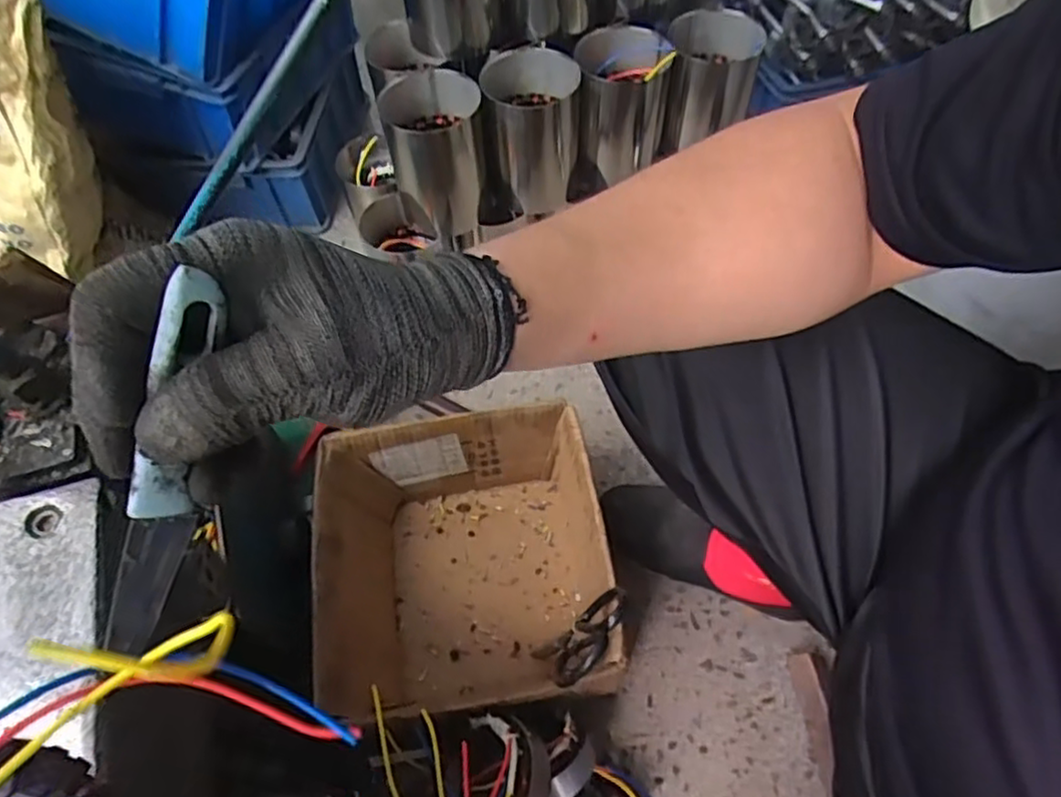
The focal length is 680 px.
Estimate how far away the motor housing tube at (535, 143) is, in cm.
89.2
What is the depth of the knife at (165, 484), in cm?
24.4
